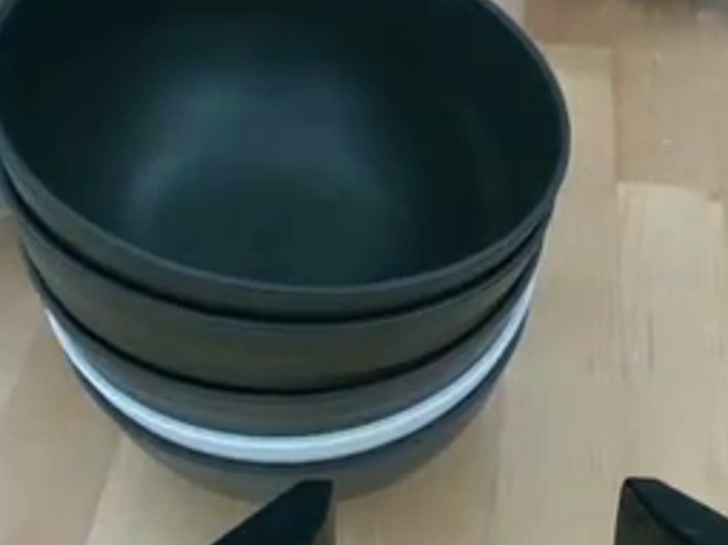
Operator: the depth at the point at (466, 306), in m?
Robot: Looks like 0.23 meters.
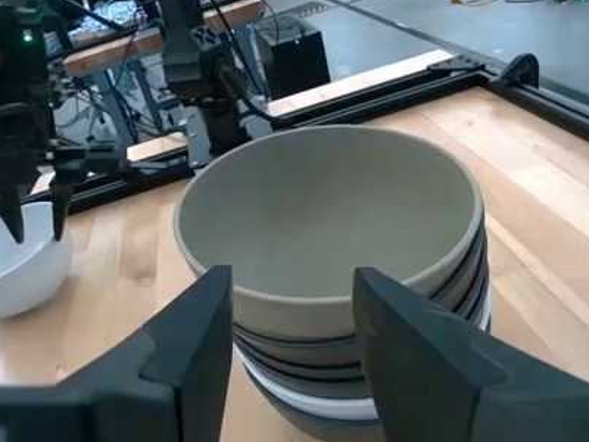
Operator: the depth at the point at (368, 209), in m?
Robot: Looks like 0.31 meters.
